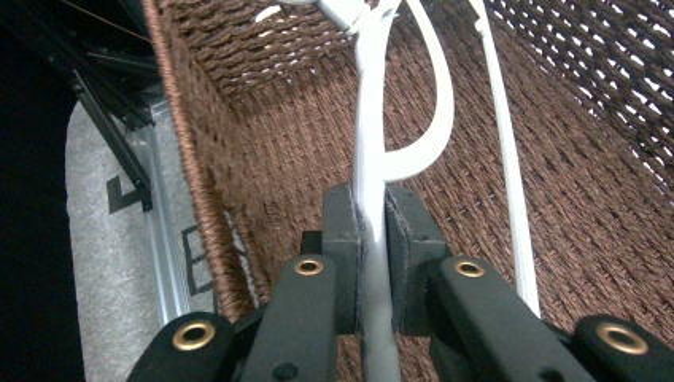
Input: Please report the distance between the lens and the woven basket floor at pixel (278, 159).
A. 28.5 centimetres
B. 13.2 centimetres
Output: A.
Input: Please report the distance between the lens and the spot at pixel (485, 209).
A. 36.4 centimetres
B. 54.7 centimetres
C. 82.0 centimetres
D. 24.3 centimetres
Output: D.
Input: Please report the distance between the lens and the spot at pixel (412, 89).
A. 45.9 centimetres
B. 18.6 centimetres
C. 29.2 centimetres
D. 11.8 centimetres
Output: C.
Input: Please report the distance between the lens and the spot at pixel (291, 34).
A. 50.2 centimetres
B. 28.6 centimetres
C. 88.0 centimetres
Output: B.
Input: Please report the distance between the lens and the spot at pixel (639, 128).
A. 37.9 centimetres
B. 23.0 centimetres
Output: B.
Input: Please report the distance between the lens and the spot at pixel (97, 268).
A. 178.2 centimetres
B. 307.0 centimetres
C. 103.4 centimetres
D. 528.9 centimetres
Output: C.
